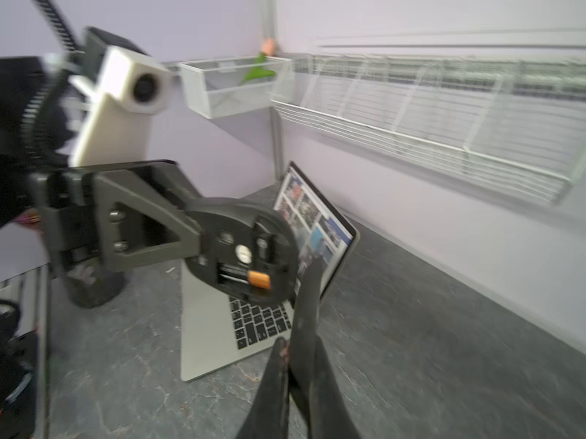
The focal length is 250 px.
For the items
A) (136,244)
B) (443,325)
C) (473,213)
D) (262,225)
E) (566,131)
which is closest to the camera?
(262,225)

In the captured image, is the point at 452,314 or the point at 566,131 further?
the point at 452,314

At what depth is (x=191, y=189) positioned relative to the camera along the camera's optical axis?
17.5cm

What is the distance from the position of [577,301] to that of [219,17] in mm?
972

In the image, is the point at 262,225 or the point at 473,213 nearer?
the point at 262,225

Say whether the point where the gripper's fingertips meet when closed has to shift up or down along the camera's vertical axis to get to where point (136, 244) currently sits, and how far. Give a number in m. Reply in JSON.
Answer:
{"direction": "up", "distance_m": 0.034}

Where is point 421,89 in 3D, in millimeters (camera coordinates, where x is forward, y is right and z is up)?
(473, 251, 237)

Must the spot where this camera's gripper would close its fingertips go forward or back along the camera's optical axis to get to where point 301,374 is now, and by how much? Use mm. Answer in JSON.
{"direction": "back", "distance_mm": 18}

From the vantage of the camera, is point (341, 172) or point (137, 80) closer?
point (137, 80)

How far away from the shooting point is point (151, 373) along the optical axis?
419mm

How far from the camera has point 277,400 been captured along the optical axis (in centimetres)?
7.2

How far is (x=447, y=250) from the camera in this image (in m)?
0.565

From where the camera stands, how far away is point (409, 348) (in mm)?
433

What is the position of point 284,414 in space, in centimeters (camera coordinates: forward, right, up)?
(7.2, -0.2, -5.2)

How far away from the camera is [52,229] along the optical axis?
0.144 m

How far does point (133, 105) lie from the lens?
0.479ft

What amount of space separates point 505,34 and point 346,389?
0.550 meters

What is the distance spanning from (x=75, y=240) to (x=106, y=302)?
1.611ft

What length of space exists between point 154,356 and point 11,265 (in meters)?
0.469

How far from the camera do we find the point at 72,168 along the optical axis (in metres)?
0.147

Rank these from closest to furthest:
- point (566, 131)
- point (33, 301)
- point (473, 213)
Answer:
1. point (566, 131)
2. point (473, 213)
3. point (33, 301)

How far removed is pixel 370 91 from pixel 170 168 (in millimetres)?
519

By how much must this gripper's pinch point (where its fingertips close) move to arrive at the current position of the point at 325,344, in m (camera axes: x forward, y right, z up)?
(0.348, 0.057, -0.159)

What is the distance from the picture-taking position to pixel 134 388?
401 millimetres

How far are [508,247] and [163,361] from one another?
659mm

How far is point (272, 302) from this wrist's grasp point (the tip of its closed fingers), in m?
0.045

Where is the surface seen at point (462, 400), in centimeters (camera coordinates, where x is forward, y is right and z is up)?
(37.2, 25.2, -25.1)
